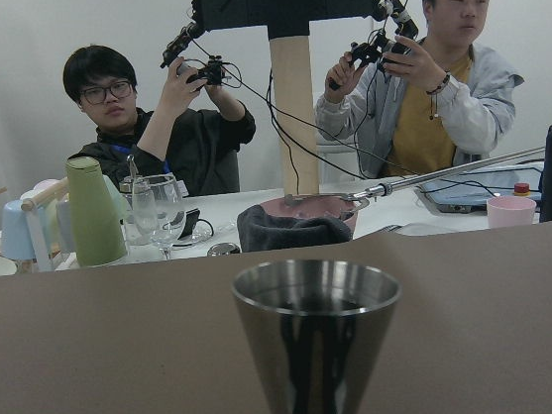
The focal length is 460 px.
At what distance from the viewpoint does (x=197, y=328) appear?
0.452m

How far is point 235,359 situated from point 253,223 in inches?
13.78

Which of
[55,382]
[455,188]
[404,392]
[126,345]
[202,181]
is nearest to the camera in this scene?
[404,392]

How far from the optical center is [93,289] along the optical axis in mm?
555

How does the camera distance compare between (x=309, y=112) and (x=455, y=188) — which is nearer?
(x=455, y=188)

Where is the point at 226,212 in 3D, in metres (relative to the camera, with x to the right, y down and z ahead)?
(-0.122, 0.013, 1.132)

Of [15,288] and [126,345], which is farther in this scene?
[15,288]

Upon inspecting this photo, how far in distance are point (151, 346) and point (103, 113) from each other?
3.275 feet

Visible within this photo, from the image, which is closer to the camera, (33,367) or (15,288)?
(33,367)

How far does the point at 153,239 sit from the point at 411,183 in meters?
0.493

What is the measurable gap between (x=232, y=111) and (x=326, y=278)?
1.264 metres

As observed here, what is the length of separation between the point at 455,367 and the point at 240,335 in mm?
189

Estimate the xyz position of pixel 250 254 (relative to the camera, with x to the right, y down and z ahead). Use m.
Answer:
(-0.034, 0.063, 0.613)

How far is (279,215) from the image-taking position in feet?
2.771

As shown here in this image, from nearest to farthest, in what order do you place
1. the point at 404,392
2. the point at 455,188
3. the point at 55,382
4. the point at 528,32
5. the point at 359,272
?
the point at 359,272, the point at 404,392, the point at 55,382, the point at 455,188, the point at 528,32

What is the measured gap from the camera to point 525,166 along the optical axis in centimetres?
115.8

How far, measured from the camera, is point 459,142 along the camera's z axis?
1277mm

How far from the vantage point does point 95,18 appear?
2241mm

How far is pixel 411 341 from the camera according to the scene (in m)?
0.400

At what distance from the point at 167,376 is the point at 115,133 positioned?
1.104 metres

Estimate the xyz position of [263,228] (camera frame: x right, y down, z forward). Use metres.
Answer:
(-0.020, 0.033, 0.717)

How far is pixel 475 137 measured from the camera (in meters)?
1.246

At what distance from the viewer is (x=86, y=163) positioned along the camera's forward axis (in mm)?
646
